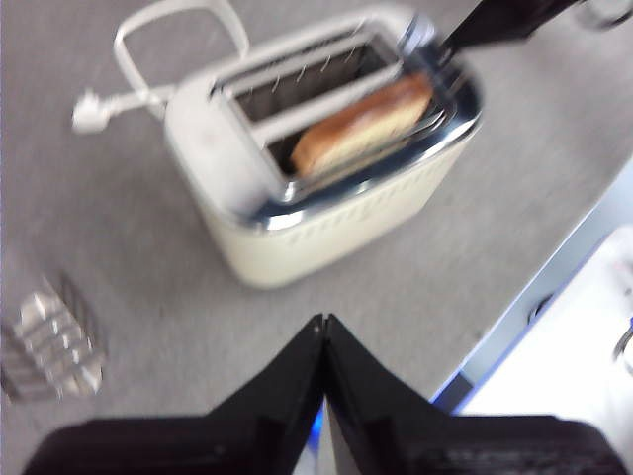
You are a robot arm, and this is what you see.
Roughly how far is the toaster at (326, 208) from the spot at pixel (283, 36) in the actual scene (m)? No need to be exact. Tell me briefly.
Approximately 0.39 m.
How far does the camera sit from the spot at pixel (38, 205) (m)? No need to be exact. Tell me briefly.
I'd estimate 0.49 m.
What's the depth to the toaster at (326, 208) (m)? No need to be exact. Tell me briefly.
The camera is 0.32 m from the toaster at (326, 208).
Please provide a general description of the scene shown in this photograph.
A cream-coloured toaster with a shiny metal top edge stands on a grey surface, with a slice of bread in one of its two slots and a white cord and plug behind it. A metal wire rack is partly visible at the left, and a white object or surface occupies the lower right. Dark gripper parts appear at the bottom edge, and another dark object reaches in near the toaster from the upper right.
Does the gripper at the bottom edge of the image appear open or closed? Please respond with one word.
Closed
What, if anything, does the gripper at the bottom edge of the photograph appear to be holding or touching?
Nothing, as far as can be seen.
